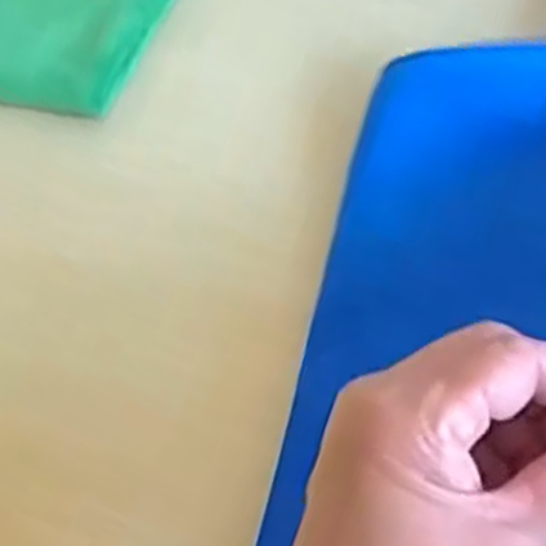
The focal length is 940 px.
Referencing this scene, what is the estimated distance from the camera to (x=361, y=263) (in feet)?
1.523

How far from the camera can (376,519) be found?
240 millimetres

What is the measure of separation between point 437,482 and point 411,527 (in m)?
0.013

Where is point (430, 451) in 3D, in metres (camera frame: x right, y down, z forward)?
(0.040, 0.045, 0.242)

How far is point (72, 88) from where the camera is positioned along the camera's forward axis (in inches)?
22.49

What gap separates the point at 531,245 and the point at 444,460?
0.775ft

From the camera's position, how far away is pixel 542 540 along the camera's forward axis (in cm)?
24.6

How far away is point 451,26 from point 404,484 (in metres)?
0.422

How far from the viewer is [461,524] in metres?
0.240

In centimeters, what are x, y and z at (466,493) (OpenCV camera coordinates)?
(4.9, 5.6, 24.4)

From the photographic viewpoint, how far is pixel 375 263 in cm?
46.3

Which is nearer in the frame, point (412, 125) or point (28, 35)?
point (412, 125)

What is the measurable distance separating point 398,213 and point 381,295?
0.046 m

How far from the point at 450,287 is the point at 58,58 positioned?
293 millimetres

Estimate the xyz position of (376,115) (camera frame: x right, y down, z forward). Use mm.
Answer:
(57, -86, 511)

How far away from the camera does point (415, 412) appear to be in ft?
0.802

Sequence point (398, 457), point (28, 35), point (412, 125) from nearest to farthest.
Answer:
point (398, 457) → point (412, 125) → point (28, 35)

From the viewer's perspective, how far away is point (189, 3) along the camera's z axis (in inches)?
24.64

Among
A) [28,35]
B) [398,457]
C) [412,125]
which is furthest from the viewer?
[28,35]

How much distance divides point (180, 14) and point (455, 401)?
0.440 meters

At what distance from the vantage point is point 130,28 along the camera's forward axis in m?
0.594

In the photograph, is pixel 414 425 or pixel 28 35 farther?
pixel 28 35
